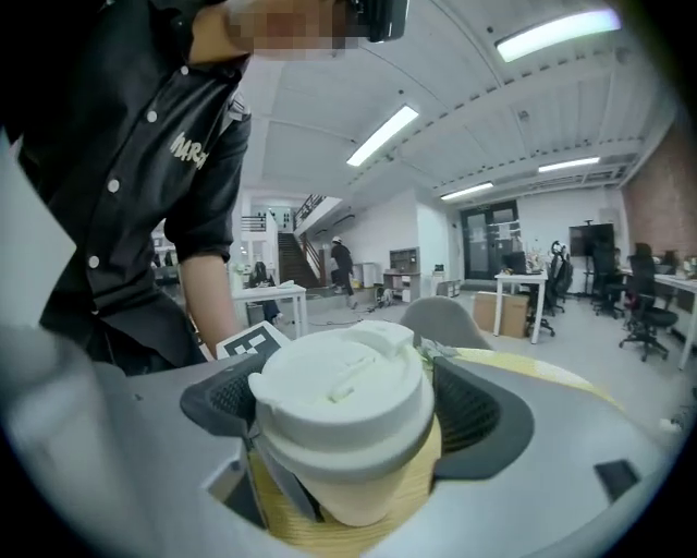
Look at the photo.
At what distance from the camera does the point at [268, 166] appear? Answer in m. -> roughly 2.569 metres
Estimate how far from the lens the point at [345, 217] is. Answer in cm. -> roughly 586.0 centimetres
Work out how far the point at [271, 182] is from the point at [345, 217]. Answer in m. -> roughly 3.150 metres
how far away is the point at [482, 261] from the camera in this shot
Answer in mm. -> roughly 4090 millimetres
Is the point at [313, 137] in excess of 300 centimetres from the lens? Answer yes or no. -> no
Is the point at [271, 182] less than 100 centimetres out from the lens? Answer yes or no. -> no
